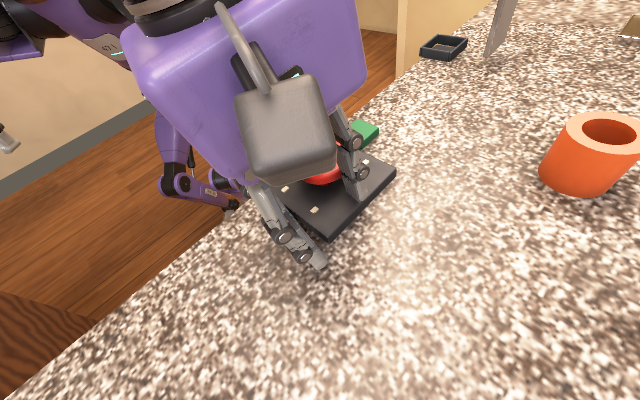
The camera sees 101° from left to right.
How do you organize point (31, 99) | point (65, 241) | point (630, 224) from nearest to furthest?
point (630, 224) → point (65, 241) → point (31, 99)

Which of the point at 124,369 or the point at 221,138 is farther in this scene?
the point at 124,369

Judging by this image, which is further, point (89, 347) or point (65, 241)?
point (65, 241)

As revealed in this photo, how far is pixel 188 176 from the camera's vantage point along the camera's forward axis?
1.068 meters

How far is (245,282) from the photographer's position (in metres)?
0.236

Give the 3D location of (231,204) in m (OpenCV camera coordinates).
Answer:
(-0.478, 0.024, 1.418)

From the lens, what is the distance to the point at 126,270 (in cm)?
139.6

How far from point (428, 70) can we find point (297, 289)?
366 mm

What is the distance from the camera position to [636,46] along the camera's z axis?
0.337 metres

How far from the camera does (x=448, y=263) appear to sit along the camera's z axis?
213 millimetres

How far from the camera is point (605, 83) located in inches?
12.04

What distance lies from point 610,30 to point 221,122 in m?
0.560

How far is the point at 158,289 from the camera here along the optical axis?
0.248 meters

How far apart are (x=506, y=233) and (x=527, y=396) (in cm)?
11.3

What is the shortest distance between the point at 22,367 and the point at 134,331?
64.6 centimetres

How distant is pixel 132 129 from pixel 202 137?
2839 millimetres

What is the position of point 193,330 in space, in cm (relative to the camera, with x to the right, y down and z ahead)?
(-10.5, 10.8, 21.8)

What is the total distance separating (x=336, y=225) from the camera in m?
0.241

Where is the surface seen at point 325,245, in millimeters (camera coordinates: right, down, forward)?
(5, 42, 244)

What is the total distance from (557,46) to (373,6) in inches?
106.63

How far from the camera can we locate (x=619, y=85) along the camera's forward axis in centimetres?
30.0

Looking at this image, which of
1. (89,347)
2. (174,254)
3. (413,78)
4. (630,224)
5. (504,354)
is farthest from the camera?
(174,254)

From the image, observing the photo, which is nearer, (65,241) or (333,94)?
(333,94)
